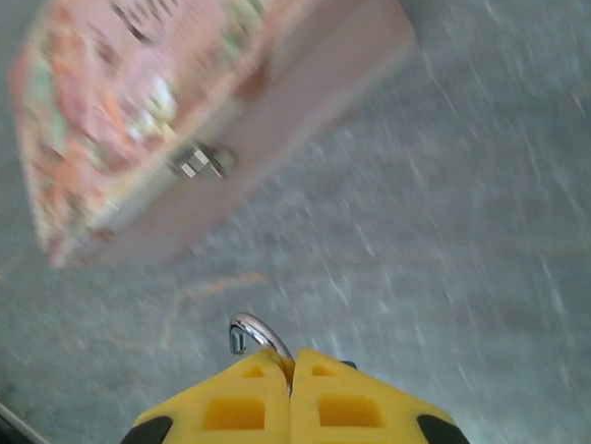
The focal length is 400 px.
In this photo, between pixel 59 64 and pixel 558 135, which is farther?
pixel 59 64

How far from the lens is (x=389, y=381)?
20.7 centimetres

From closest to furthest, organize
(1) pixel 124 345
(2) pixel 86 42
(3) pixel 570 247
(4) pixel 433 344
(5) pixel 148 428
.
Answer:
1. (5) pixel 148 428
2. (3) pixel 570 247
3. (4) pixel 433 344
4. (2) pixel 86 42
5. (1) pixel 124 345

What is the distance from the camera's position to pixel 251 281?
0.858ft

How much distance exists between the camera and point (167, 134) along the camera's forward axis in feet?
0.634

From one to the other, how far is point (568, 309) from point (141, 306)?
283mm

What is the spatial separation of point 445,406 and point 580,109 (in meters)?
0.150

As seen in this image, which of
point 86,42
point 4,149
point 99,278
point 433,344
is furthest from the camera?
point 4,149

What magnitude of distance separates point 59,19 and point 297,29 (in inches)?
7.91

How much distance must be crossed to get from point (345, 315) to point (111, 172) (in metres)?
0.151

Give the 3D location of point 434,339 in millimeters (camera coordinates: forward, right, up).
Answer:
(198, 69, -58)

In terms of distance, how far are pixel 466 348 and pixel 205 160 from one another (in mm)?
157

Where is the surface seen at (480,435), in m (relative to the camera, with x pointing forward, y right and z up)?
(0.183, 0.085, -0.098)

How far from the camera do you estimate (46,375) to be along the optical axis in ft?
1.257

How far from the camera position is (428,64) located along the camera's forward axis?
214mm

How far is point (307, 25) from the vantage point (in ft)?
0.529

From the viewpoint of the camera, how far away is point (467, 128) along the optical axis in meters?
0.200

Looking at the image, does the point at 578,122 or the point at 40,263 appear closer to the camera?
the point at 578,122

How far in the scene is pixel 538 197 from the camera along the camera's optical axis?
18.1 cm

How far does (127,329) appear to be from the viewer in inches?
12.78

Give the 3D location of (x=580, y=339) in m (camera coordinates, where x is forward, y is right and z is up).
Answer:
(0.167, 0.120, -0.049)

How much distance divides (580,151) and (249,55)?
0.150m

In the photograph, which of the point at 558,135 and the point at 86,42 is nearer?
the point at 558,135
